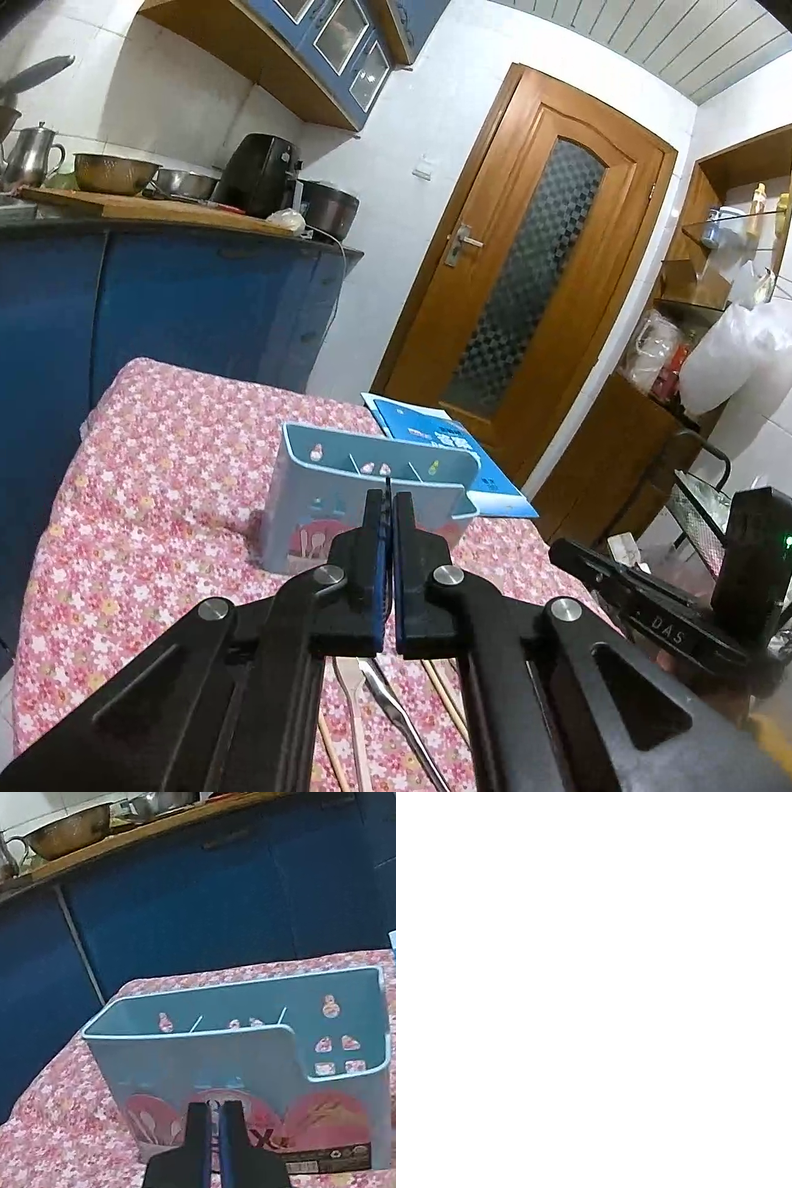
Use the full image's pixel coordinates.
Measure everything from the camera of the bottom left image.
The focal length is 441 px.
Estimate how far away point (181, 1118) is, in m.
0.275
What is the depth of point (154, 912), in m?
0.784
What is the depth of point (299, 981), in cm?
27.4
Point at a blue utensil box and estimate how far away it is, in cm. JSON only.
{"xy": [242, 1063], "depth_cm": 23.7}
